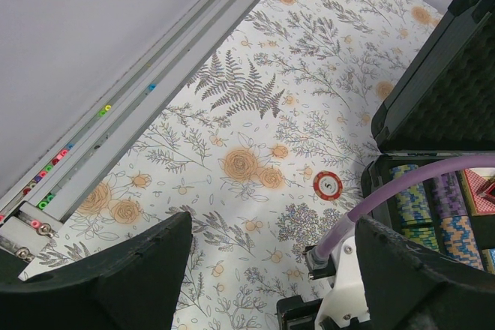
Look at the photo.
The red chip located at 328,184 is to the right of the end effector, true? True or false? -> True
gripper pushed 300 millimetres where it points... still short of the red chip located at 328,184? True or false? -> False
